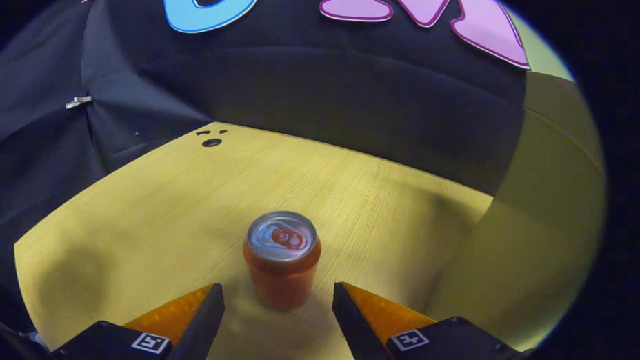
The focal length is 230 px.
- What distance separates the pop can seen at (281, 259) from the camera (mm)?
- In this image, the depth of the pop can seen at (281, 259) is roughly 134 millimetres.
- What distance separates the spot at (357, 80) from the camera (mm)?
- In this image, the depth of the spot at (357, 80) is roughly 366 millimetres.
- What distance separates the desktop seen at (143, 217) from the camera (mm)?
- In this image, the depth of the desktop seen at (143, 217) is roughly 281 millimetres.
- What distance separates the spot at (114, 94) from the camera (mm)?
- In this image, the depth of the spot at (114, 94) is roughly 458 millimetres.
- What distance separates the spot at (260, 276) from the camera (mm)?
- In this image, the depth of the spot at (260, 276) is roughly 144 millimetres.
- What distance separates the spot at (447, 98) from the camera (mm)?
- In this image, the depth of the spot at (447, 98) is roughly 316 millimetres.
